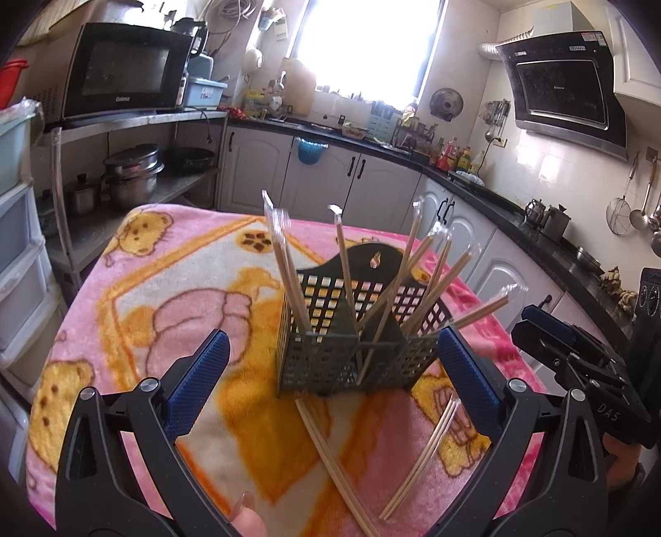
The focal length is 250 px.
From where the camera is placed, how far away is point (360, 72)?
1.645 m

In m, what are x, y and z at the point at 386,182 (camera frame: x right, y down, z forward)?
(0.358, -0.507, 1.517)

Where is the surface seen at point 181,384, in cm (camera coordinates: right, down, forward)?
(-4.9, 4.0, 6.7)

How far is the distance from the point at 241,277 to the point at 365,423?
0.287 m

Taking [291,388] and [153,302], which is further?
[153,302]

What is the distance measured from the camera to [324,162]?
1445mm

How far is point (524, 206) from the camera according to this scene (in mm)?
1180

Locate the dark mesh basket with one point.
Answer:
[353,337]

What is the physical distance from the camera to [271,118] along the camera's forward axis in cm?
152.3

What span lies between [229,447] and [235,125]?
1583 millimetres

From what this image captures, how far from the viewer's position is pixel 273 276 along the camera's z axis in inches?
16.80

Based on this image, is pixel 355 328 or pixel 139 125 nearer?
pixel 355 328

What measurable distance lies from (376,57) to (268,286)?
7.068 ft

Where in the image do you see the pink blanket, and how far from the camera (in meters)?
[165,281], 0.338 meters

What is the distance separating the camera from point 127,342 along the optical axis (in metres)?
0.230

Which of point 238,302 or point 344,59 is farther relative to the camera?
point 344,59

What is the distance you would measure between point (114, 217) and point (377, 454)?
3.252 ft

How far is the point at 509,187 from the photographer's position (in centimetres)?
132.3

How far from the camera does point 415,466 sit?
0.657ft
